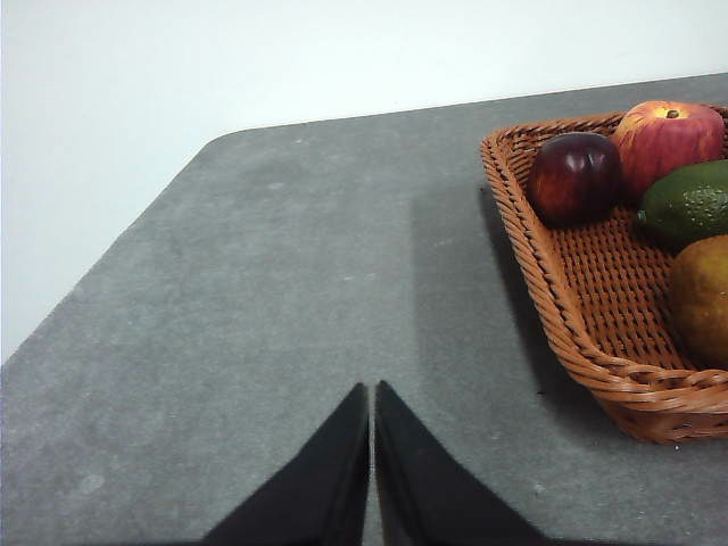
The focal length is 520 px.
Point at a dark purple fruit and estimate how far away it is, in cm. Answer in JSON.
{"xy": [575, 173], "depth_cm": 34.0}
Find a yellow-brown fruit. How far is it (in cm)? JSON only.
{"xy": [700, 298], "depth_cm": 23.6}
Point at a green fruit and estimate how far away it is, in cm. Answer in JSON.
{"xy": [691, 204], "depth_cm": 30.4}
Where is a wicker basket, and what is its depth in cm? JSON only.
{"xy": [546, 262], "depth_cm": 25.8}
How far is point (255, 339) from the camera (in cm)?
33.1
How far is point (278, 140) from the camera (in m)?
0.682
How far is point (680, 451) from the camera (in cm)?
22.7
